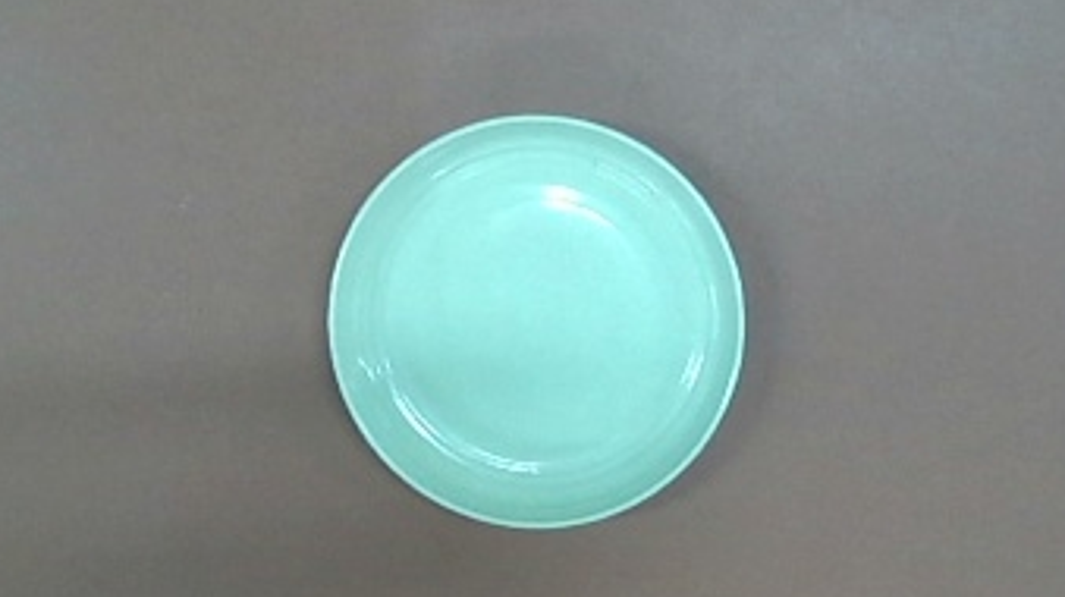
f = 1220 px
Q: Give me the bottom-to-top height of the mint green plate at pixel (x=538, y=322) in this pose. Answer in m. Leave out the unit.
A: 0.020
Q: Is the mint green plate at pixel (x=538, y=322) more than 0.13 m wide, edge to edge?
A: Yes.
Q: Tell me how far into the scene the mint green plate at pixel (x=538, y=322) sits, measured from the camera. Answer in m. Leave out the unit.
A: 0.600
